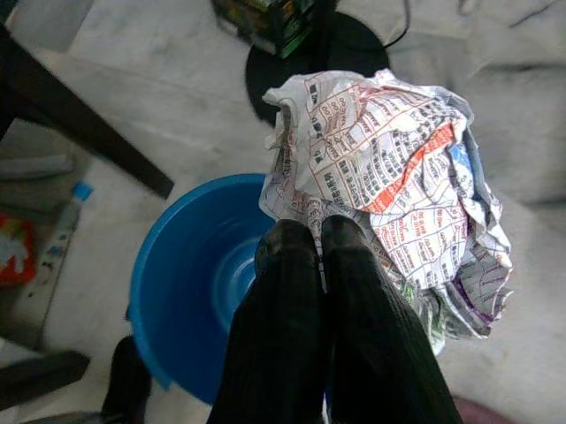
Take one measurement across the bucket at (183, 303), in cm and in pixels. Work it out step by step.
True size ~ 22.8 cm
Opposite edges: (158, 381), (226, 176)
Apparent size = sqrt((226 - 158)**2 + (381 - 176)**2) = 216 px
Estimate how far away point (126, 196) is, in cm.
69.5
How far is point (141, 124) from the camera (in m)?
0.720
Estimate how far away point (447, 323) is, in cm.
13.8
